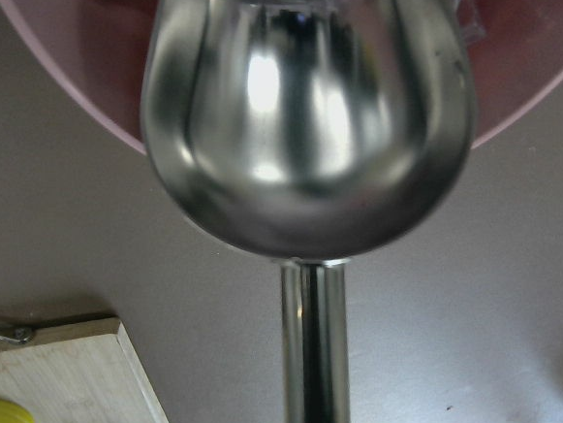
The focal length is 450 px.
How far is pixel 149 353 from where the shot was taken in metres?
0.349

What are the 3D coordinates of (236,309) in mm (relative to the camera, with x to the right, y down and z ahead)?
(-34, 74, 336)

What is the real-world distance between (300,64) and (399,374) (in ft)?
1.117

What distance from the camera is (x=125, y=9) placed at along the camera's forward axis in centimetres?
16.6

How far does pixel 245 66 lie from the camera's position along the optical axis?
15.1cm

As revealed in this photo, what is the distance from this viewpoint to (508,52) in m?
0.179

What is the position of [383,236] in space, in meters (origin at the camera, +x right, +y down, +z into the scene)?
(0.031, 0.008, 0.138)

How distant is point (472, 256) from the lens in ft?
1.108

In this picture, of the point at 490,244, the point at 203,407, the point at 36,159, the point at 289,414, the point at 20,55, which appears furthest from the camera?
the point at 203,407

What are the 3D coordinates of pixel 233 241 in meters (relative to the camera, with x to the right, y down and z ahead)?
(-0.014, 0.009, 0.133)

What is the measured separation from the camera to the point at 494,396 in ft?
1.490

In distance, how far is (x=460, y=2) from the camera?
0.193 m

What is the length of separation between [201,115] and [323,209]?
0.162 feet

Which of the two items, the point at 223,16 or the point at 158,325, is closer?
the point at 223,16

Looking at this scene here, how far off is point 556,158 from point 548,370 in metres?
0.252

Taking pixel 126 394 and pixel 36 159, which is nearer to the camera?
pixel 36 159

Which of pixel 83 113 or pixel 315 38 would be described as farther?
pixel 83 113

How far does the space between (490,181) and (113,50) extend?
0.812ft

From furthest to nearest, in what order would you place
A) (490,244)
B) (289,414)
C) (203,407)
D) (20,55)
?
(203,407)
(490,244)
(20,55)
(289,414)

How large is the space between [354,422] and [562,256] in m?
0.247

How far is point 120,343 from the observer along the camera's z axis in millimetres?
317

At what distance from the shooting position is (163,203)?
27.6 centimetres

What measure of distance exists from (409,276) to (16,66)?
0.285 m
